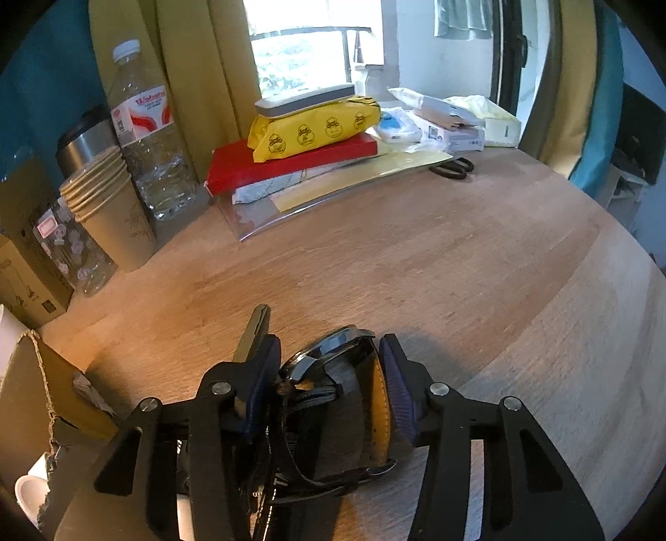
Operator: Find a wooden table and give the pixel. Write 'none' for anything that's not in the picture.
Robot: x=458, y=258
Operator: Depth to the spot at x=443, y=268, please. Reply in plain English.
Robot: Close to 16.5 cm.
Operator: What depth would a depth sensor at the camera report for the spot at x=250, y=442? Reply in plain English.
Robot: Estimated at 6.5 cm.
Operator: What's the z-distance of the wristwatch from the camera? Reply in plain English. Write 'none' for anything that's not in the picture.
Robot: Looks like 10.4 cm.
